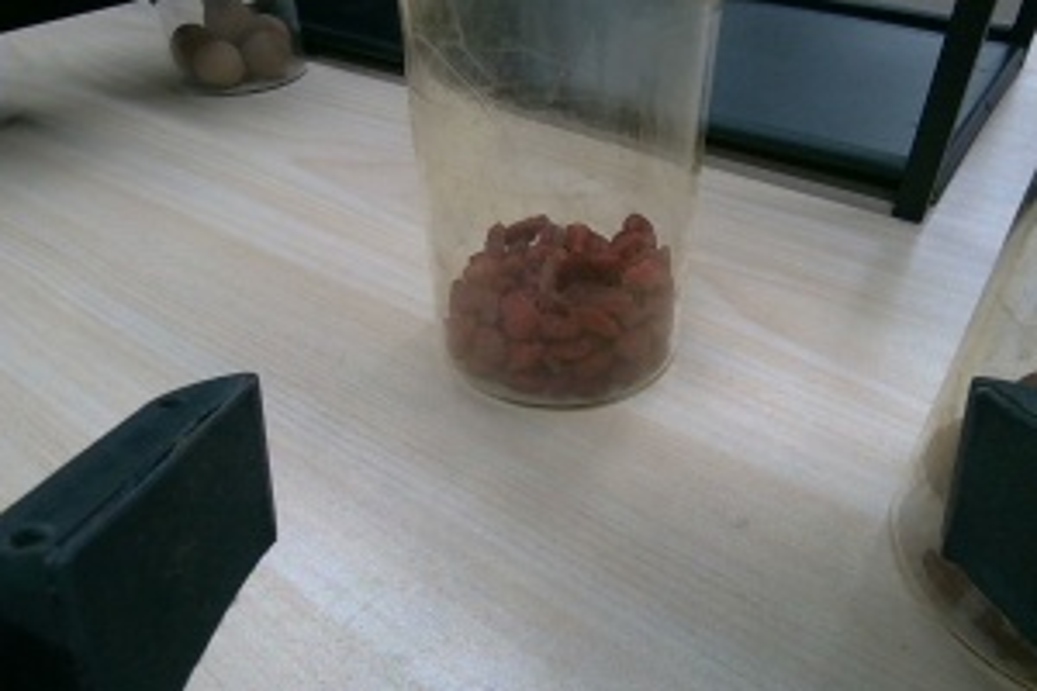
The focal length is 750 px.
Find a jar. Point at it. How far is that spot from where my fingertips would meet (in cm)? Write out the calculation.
Where the fingertips would meet: at (597, 396), depth ≈ 11.2 cm
Jar: at (558, 29), depth ≈ 13.4 cm
Forward = object depth - fingertip depth = 13.4 - 11.2 = 2.2 cm
Right of the fingertips ≈ -0.5 cm
Down from the fingertips ≈ -6.5 cm
Straight-line distance = √(forward² + right² + down²) = √(2.2² + (-0.5)² + (-6.5)²) = 6.9 cm
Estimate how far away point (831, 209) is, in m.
0.263
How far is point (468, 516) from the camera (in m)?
0.161
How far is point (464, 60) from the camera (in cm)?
14.1
